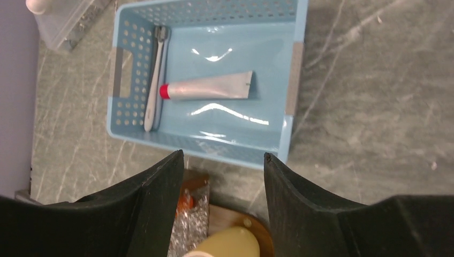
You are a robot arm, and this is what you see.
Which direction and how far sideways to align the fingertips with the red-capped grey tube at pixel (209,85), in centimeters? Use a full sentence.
The side-to-side move that centers the gripper on the red-capped grey tube at pixel (209,85) is 2.9cm to the left.

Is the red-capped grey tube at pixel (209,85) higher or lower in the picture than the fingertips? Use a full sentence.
In the picture, the red-capped grey tube at pixel (209,85) appears higher than the fingertips.

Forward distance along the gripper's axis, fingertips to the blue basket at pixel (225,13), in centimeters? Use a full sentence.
Depth-wise, along the approach, the blue basket at pixel (225,13) lies in front of the fingers by 26.2cm.

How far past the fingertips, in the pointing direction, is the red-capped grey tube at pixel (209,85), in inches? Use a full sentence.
The approach depth from the fingertips to the red-capped grey tube at pixel (209,85) is about 8.1in.

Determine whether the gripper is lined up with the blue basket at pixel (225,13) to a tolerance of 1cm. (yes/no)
no

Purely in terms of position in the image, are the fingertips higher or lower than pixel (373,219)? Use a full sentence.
In the image, the fingertips appear higher than pixel (373,219).

